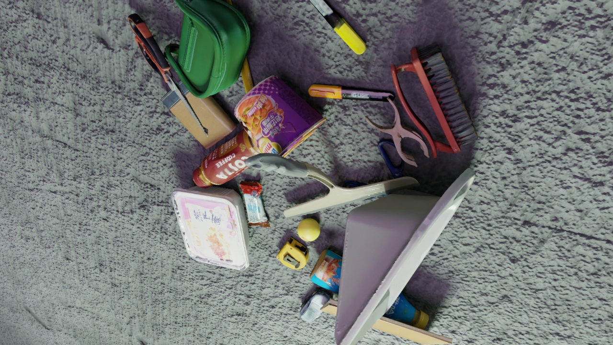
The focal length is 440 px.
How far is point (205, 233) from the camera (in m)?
0.806
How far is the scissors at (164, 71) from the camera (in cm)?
67.3
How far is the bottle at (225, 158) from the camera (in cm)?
73.6
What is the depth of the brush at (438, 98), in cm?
56.2
